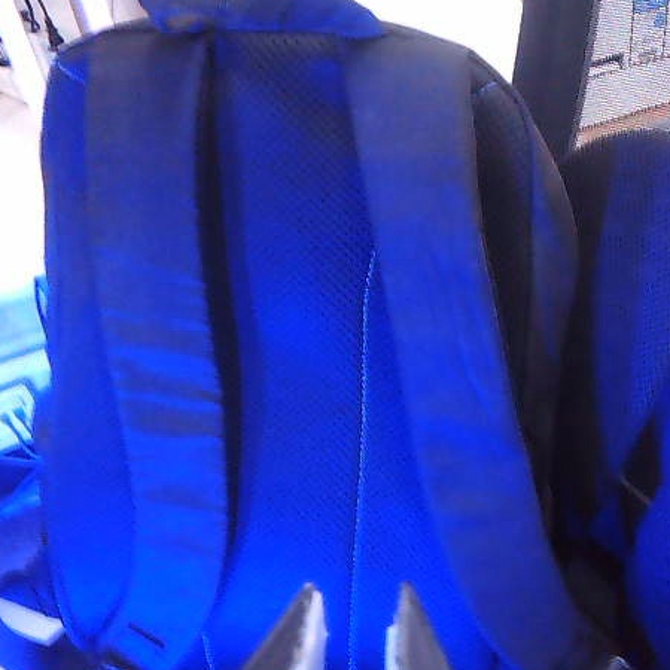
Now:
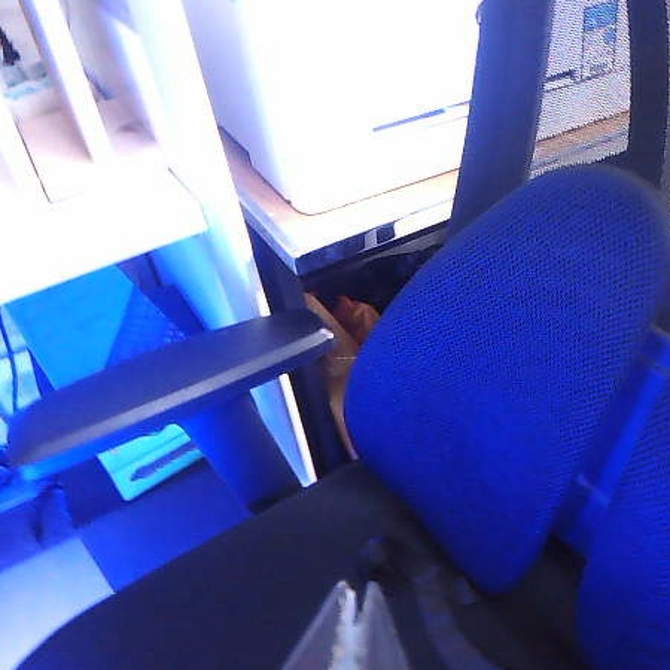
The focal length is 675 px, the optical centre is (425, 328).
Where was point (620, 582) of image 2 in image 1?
[664, 587]
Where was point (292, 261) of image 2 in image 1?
hidden
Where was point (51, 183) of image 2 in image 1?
hidden
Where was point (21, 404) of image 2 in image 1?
hidden
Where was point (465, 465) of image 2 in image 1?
hidden
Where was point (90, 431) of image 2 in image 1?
hidden
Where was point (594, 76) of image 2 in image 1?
[644, 61]
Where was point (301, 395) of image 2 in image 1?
hidden
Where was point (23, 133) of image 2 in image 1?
hidden
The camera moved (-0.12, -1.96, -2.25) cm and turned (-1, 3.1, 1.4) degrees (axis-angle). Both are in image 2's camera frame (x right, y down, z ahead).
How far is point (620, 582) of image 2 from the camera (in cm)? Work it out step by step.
Same point in image 1: (664, 587)
Lens distortion: small
Without the rotation = (664, 587) rotated by (1, -3.1, -1.4) degrees = (628, 564)
Parallax in y = 564 − 582 = -18 px
Pixels from centre = 564 − 328 = 236 px
Depth = (focal length × move down − pixels from centre × move ahead) / parallax = (675 × (-1.96) − 236 × (-2.25)) / (-18) = (-1323 − (-531)) / (-18) = -792 / (-18) = 44.0 cm
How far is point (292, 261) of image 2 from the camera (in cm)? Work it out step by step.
Same point in image 1: hidden, so can't triangulate
Depth by eye ≈ 58.6 cm
